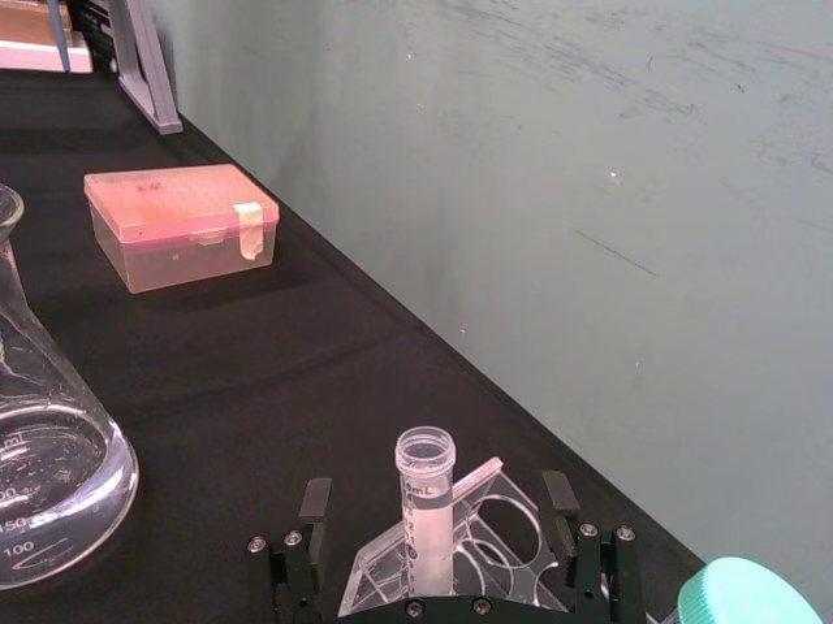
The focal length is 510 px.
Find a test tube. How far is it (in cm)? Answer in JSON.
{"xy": [426, 451], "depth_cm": 16.5}
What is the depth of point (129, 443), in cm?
24.8
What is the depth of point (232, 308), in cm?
37.4
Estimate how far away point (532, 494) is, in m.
0.305
